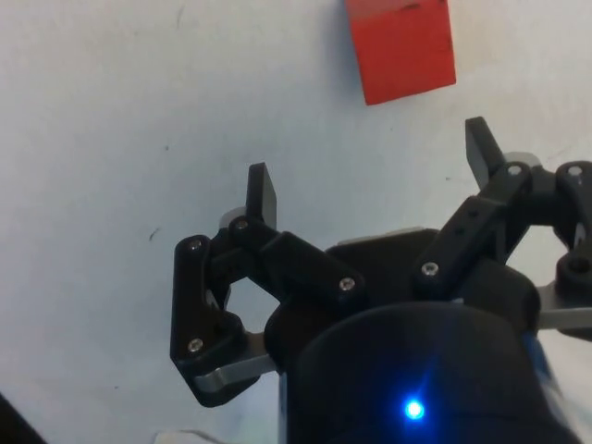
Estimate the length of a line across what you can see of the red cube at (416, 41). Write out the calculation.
True size ≈ 4.8 cm
Edges: (355, 53), (450, 35)
Apparent size = sqrt((450 - 355)^2 + (53 - 35)^2) = 97 px
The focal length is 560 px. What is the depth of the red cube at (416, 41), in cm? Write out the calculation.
Distance = focal length * true size / apparent size = 560 * 4.8 / 97 = 27.7 cm
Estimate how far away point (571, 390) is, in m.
0.564
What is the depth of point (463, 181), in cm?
40.0
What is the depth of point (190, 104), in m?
0.363
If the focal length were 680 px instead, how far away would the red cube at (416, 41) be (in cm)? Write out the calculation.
Distance = focal length * true size / apparent size = 680 * 4.8 / 97 = 33.6 cm
